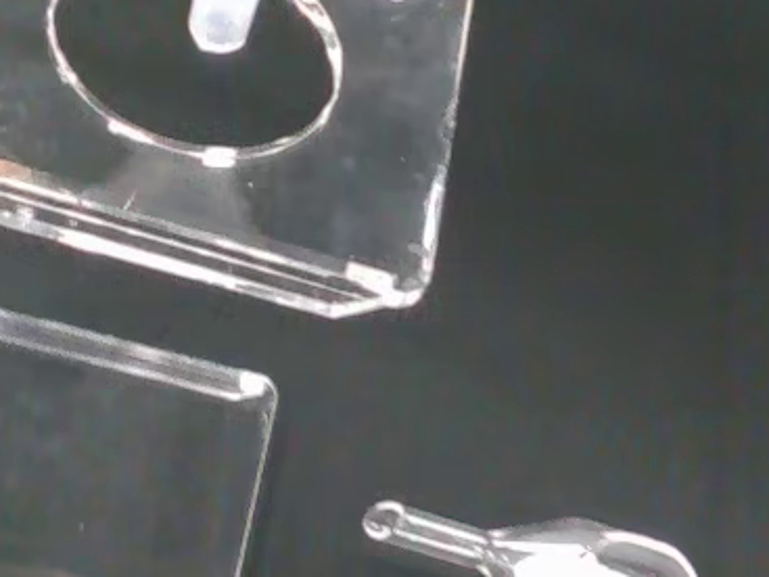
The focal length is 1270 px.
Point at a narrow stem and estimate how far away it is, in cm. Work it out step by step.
Location: (391, 523)
Opposite edges: (367, 515), (488, 554)
Span in pixels = √((488 − 367)² + (554 − 515)²) = 127 px
Actual span ≈ 3.8 cm
Distance from the camera = focal length × actual span / span in pixels = 1270 × 3.8 / 127 = 38.0 cm
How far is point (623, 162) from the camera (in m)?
0.488
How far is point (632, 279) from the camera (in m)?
0.460
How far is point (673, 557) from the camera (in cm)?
38.7
